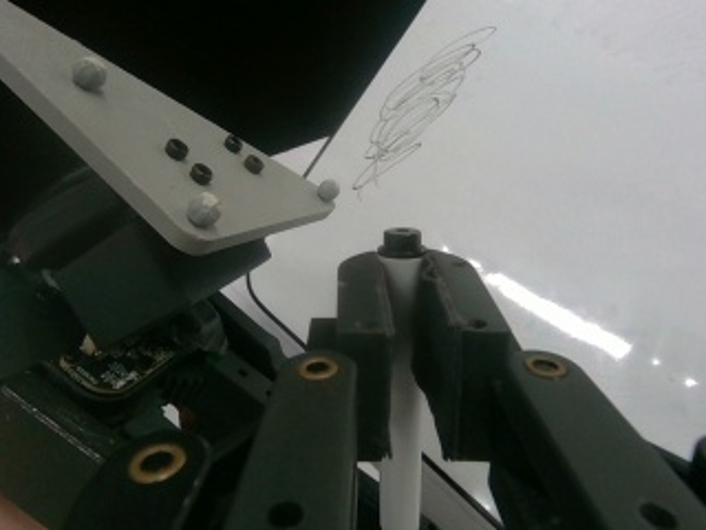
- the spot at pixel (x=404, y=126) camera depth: 12.0 in.
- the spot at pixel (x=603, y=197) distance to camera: 8.8 in.
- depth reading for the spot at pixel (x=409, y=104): 12.2 in.
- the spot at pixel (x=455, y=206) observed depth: 10.4 in.
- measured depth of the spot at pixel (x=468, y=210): 10.2 in.
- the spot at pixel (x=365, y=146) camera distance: 12.5 in.
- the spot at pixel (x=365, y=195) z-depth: 11.9 in.
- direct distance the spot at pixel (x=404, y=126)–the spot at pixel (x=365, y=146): 1.2 in.
